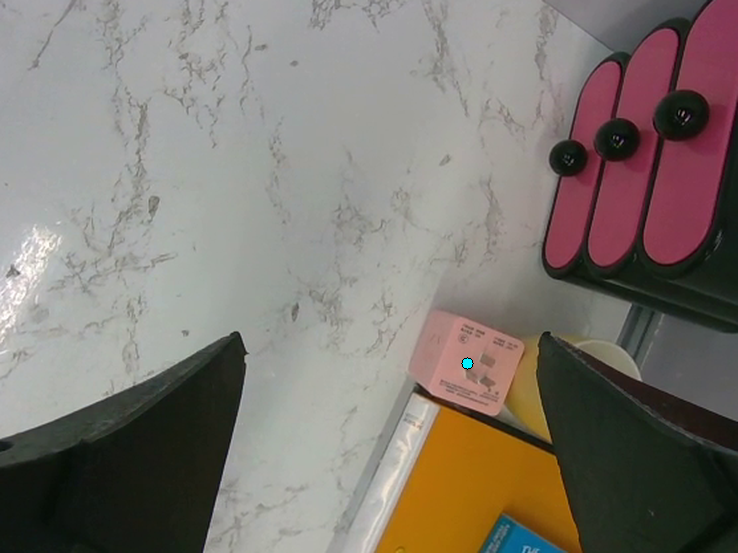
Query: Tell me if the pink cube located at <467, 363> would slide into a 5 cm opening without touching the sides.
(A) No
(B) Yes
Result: (A)
